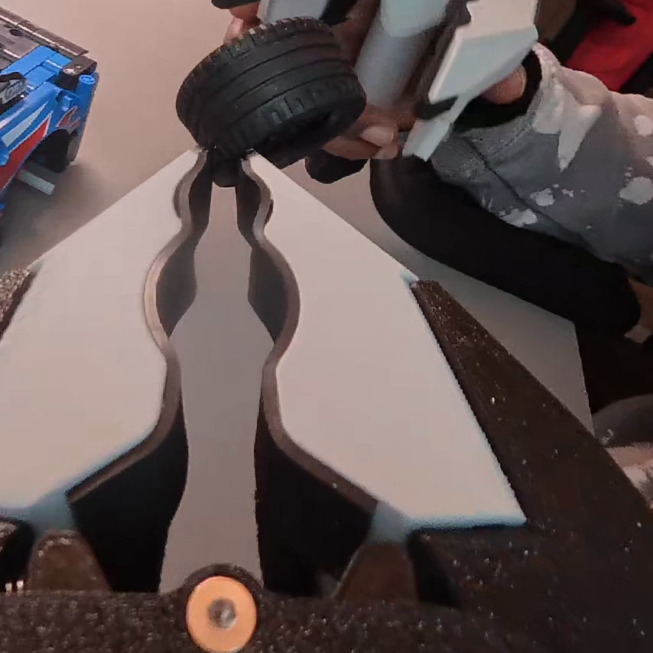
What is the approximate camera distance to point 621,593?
6.8 cm

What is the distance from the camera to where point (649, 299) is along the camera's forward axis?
192.5 centimetres

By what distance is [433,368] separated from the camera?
8.6 cm

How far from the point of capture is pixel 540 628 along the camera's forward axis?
6.4 cm

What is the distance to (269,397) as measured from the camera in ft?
0.26

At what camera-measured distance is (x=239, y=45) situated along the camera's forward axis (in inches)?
4.93

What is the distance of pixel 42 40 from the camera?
0.25 metres

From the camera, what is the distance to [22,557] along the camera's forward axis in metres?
0.06
